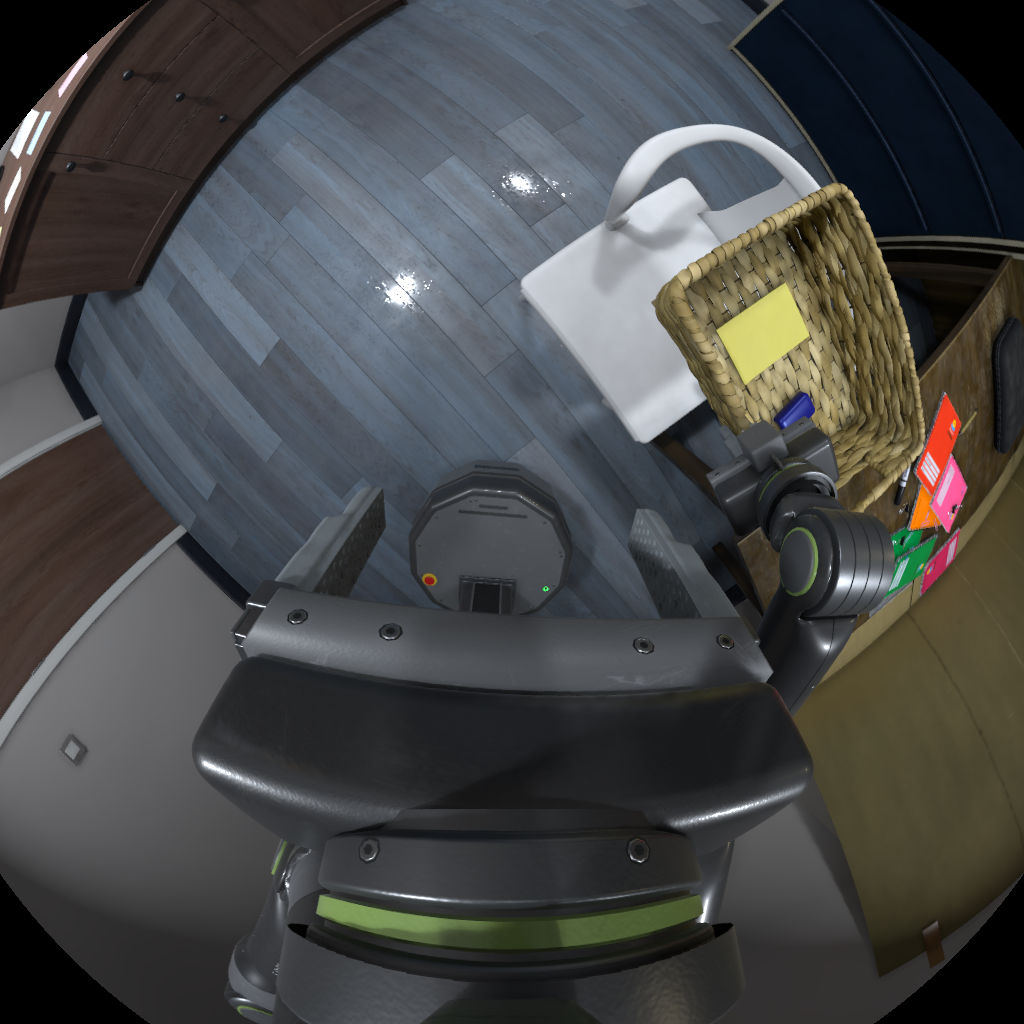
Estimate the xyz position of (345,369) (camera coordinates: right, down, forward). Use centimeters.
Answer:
(-55.4, -47.4, 111.3)

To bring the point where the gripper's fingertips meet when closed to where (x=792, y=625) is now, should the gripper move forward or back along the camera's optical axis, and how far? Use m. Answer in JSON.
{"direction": "forward", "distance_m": 0.020}

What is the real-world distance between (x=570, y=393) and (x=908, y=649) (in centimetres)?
138.2

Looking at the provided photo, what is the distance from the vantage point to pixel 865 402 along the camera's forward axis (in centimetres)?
34.6

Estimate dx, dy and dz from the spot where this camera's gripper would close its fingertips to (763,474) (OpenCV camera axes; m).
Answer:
(0.193, -0.031, 0.080)

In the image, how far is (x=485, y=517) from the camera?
1.075 m

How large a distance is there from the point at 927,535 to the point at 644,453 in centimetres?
98.1

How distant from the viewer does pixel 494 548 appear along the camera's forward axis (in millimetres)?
1123

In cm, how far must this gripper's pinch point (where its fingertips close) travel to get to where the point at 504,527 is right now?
92.7

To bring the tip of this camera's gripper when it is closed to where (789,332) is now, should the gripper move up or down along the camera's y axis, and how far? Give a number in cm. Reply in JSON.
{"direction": "up", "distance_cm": 22.3}

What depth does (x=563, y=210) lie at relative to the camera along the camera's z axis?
0.886m

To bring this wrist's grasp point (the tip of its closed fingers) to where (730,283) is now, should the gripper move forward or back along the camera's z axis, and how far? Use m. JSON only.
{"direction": "forward", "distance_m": 0.160}

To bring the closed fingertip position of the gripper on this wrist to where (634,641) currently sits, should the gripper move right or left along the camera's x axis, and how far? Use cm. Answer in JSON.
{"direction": "right", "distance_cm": 2.6}

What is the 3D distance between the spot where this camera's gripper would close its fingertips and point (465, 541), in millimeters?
961

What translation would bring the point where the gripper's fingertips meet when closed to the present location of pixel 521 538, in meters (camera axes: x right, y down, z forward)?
(0.029, 0.075, 0.943)

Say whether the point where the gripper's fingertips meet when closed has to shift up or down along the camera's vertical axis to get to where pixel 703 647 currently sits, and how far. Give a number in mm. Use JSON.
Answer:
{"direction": "down", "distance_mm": 26}

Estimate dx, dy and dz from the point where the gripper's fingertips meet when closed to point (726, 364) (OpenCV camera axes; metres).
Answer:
(0.252, -0.175, 0.207)

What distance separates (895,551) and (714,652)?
1013mm

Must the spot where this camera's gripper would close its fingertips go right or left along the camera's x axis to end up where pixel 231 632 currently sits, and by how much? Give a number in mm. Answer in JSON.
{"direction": "left", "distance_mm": 67}

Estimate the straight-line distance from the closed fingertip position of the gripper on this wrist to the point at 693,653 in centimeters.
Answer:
10.6
